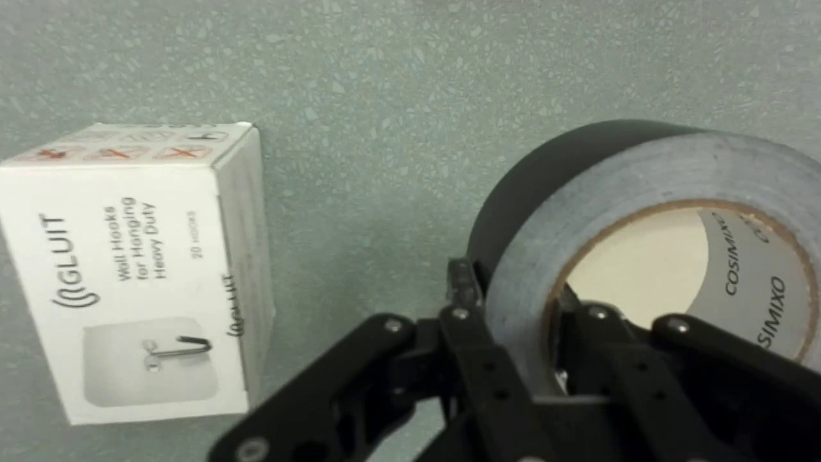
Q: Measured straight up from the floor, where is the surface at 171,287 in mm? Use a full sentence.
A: Relative to the floor, the height of the surface at 171,287 is 92 mm.
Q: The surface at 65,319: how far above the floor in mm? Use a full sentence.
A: Relative to the floor, the height of the surface at 65,319 is 93 mm.
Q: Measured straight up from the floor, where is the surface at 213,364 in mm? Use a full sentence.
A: Measured up from the floor, the surface at 213,364 is at 93 mm.
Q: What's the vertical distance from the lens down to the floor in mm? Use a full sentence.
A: The camera is 284 mm above the floor.
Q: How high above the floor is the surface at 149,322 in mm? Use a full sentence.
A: Relative to the floor, the height of the surface at 149,322 is 92 mm.
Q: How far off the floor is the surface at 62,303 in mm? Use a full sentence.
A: Relative to the floor, the height of the surface at 62,303 is 93 mm.
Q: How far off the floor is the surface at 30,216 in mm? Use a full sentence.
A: Relative to the floor, the height of the surface at 30,216 is 93 mm.
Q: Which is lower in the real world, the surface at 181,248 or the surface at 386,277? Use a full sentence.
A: Of the surface at 181,248 and the surface at 386,277, the surface at 386,277 is lower.
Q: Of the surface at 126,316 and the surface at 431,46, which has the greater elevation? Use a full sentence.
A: Of the surface at 126,316 and the surface at 431,46, the surface at 126,316 is higher.
